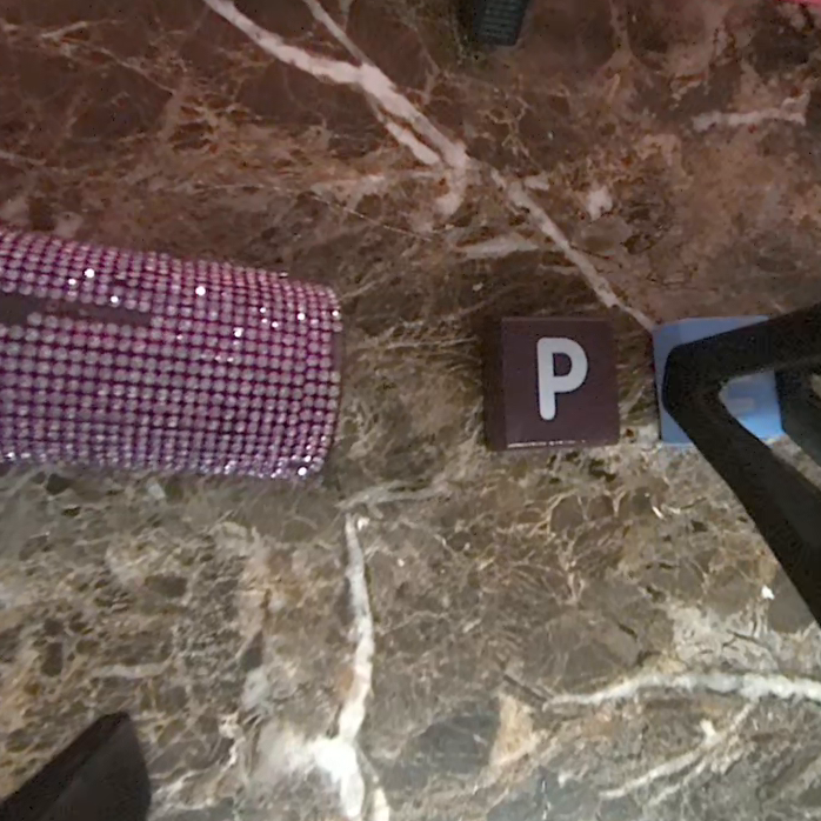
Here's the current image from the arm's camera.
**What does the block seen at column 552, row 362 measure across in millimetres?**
~31 millimeters

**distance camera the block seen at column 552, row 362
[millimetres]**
~185 millimeters

